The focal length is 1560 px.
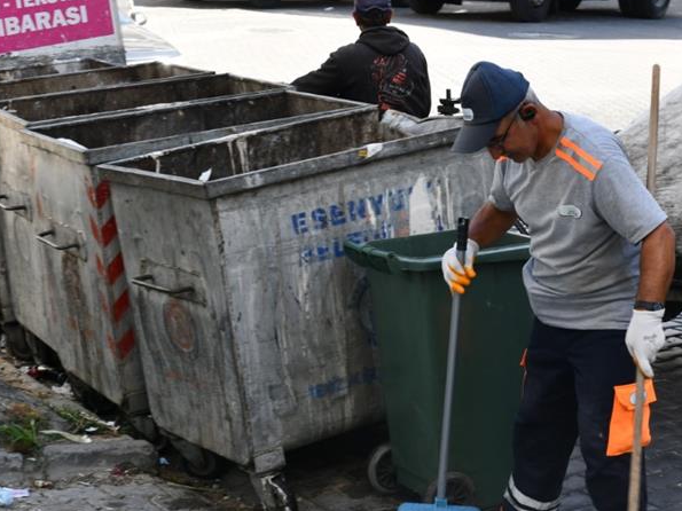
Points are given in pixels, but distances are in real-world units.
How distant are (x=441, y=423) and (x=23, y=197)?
8.60 feet

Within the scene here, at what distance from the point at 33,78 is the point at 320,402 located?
12.1 feet

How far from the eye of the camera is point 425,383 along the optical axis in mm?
5837

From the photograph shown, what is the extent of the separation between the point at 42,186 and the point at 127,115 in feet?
2.40

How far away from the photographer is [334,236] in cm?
611

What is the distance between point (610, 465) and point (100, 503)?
2.12m

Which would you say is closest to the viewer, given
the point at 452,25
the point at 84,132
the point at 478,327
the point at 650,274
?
the point at 650,274

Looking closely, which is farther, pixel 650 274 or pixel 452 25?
pixel 452 25

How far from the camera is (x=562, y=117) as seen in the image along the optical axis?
17.1ft

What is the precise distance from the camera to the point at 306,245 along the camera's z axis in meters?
6.02

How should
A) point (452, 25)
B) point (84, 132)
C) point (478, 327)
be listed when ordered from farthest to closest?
point (452, 25)
point (84, 132)
point (478, 327)

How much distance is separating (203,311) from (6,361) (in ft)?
8.87

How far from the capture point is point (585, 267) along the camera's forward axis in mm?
5211

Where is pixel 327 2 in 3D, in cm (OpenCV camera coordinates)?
(-24, -470, 2960)

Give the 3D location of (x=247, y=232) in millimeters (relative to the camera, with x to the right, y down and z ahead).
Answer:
(-343, -85, 5818)

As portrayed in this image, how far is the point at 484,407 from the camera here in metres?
5.86

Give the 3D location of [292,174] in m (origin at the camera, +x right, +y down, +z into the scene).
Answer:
(-0.18, -0.30, 5.90)

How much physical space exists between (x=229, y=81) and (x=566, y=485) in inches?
136

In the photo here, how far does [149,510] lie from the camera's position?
6.20m

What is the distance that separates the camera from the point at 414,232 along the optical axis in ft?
20.9

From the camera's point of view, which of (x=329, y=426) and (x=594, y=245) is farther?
(x=329, y=426)

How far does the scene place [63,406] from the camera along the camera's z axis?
7.34 metres

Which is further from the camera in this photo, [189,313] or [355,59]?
[355,59]
